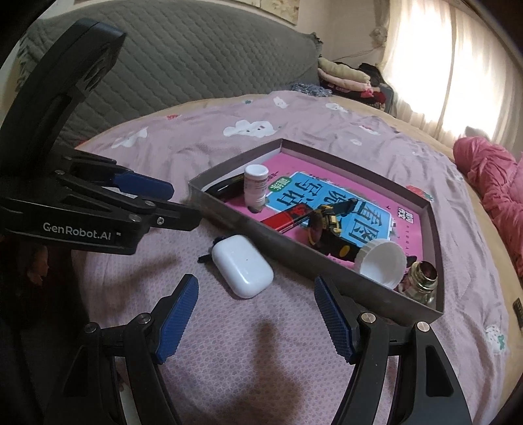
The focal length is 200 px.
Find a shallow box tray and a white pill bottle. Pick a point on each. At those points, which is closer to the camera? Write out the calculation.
Shallow box tray: pixel (294, 252), depth ≈ 17.3 cm
White pill bottle: pixel (256, 187), depth ≈ 22.2 cm
Depths: 17.3 < 22.2
Closer to the camera: shallow box tray
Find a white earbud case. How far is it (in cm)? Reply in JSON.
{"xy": [243, 265], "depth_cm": 17.3}
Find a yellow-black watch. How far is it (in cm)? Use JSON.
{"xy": [327, 226], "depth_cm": 17.0}
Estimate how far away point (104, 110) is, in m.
0.432
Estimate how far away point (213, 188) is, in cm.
23.3
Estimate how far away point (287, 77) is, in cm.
111.4
